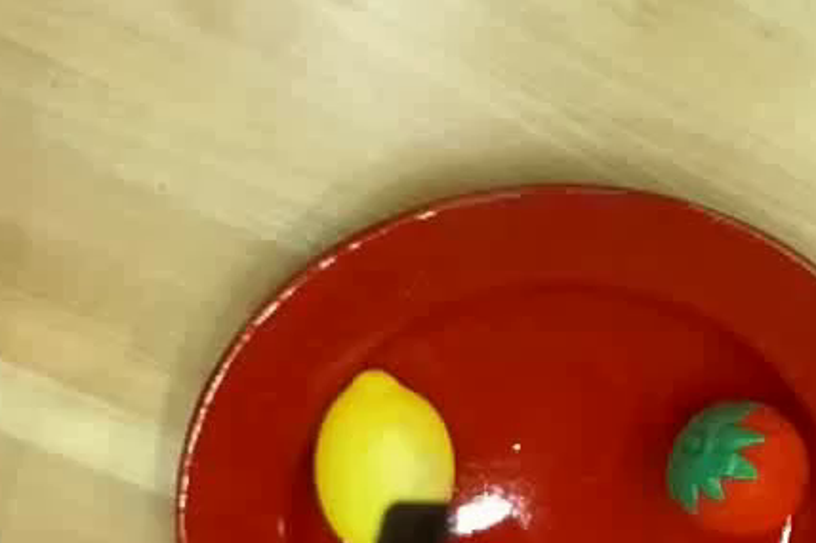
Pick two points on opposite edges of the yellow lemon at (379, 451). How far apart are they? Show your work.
Real size ≈ 4.6 cm
Edges: (318, 492), (438, 414)
Apparent size = √((438 − 318)² + (492 − 414)²) = 143 px
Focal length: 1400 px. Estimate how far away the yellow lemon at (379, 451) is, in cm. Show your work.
Distance from the camera = focal length × real size / apparent size = 1400 × 4.6 / 143 = 45.0 cm
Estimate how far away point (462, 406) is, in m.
0.464
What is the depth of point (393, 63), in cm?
41.7
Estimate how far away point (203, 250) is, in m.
0.441
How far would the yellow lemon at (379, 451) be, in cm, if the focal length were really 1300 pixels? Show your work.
Distance from the camera = focal length × real size / apparent size = 1300 × 4.6 / 143 = 41.8 cm
